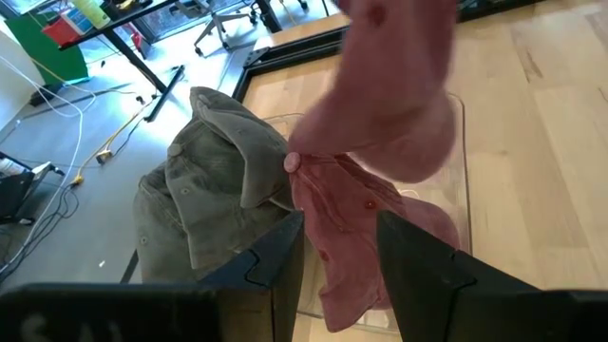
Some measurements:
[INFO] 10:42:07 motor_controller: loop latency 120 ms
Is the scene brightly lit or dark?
Brightly lit

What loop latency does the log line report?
The log line reports a loop latency of 120 ms.

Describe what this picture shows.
A gripper's black fingers are in front of a pink cloth and a greyish-green cloth on a wooden surface, with a cluttered floor with cables in the background.

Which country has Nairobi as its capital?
Kenya

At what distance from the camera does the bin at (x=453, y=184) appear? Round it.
39 centimetres

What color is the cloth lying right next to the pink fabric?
Greyish green

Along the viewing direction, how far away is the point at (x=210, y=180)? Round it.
31 centimetres

